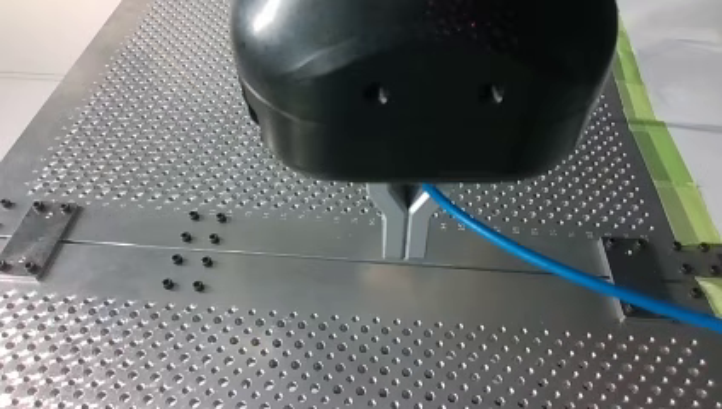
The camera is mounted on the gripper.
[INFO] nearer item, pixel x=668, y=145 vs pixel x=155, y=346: pixel x=155, y=346
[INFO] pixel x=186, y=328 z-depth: 48.8 centimeters
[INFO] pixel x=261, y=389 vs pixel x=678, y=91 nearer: pixel x=261, y=389
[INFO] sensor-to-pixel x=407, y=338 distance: 48.4 centimeters
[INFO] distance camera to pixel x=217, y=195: 59.8 centimeters
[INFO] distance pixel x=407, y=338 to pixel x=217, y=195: 27.8 centimeters
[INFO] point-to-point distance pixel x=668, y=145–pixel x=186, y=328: 62.1 centimeters
